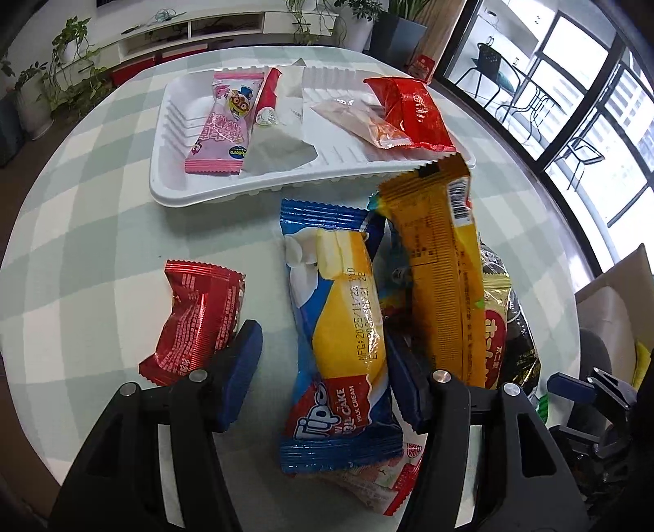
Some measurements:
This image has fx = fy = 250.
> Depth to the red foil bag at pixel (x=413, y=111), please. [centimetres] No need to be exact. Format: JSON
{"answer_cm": 23}
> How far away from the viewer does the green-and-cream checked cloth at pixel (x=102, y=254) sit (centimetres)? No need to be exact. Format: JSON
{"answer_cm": 14}
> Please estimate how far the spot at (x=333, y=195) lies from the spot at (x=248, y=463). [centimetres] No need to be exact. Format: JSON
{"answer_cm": 20}
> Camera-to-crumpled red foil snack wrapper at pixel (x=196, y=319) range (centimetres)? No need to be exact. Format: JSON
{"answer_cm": 12}
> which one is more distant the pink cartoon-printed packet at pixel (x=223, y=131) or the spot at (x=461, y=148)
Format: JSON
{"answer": "spot at (x=461, y=148)"}
